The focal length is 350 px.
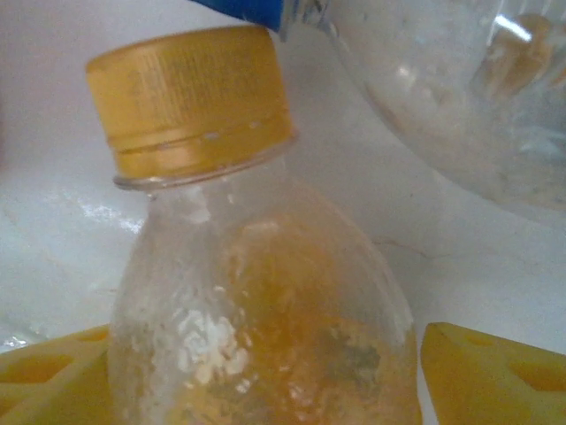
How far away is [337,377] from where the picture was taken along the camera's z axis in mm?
68

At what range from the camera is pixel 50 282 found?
112mm

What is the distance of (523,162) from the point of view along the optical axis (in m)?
0.089

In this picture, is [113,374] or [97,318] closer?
[113,374]

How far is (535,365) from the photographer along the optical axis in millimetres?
70

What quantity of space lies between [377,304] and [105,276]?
8.4 centimetres

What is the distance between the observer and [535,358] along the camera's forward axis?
71 millimetres

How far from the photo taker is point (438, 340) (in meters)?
0.084

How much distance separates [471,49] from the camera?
7.9 cm

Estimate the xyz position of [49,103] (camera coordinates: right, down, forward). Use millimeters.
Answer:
(-60, -28, 89)

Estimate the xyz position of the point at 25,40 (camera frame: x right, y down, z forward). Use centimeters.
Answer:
(-6.2, -4.2, 8.3)

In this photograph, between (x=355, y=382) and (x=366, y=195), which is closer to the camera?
(x=355, y=382)

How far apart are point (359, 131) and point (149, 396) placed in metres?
0.076

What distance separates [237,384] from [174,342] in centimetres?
1.4

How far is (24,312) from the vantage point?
0.117 m

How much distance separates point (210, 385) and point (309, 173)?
0.184 ft

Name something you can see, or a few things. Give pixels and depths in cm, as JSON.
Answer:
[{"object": "orange-capped bottle", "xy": [265, 266], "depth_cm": 6.6}]

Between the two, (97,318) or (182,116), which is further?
(97,318)
